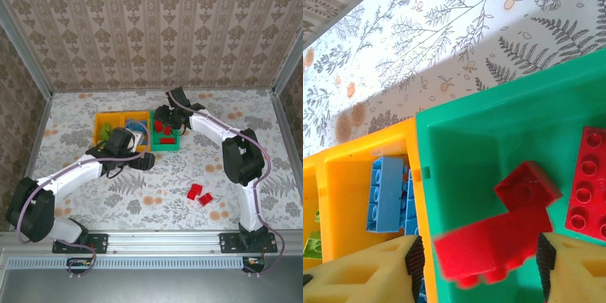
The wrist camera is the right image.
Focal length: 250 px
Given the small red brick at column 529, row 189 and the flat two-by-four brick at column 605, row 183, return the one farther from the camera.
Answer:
the small red brick
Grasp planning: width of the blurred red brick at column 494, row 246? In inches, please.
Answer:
0.9 inches
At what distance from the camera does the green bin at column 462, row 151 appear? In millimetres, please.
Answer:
155 millimetres
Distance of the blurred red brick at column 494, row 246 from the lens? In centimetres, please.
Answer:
9.9 centimetres
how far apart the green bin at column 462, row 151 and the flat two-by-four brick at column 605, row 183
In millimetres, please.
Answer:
84 millimetres
